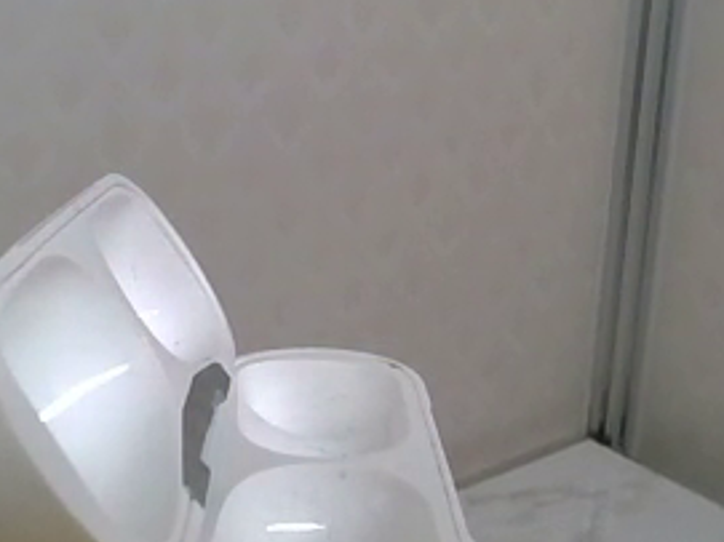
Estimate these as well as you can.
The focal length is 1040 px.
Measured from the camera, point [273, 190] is 73.5 cm away.
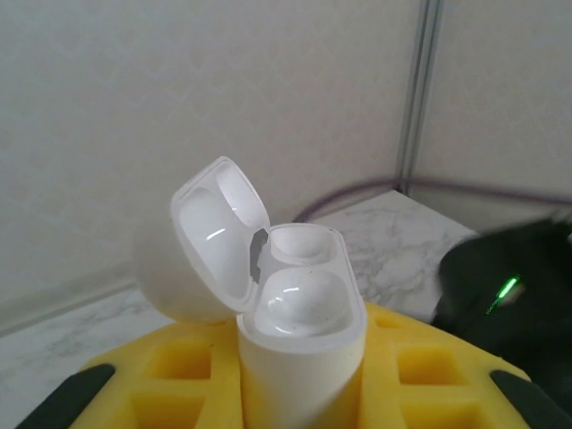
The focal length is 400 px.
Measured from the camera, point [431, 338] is 6.9 cm away.
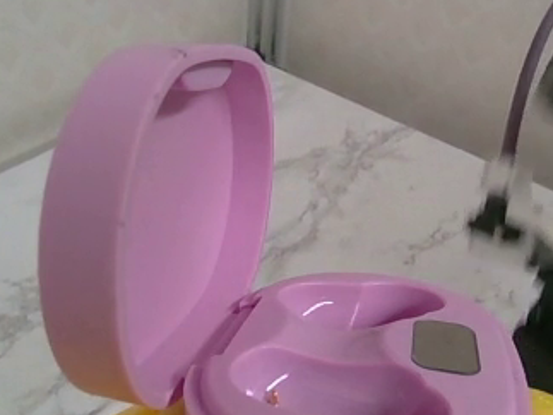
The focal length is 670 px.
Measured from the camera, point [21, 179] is 62.0 cm away.
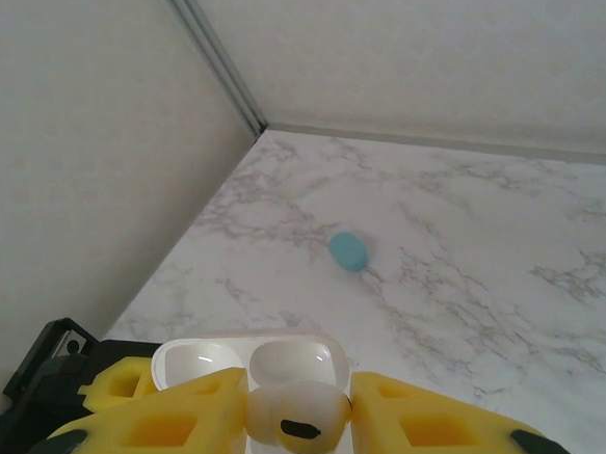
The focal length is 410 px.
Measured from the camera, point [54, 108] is 59.6 cm away.
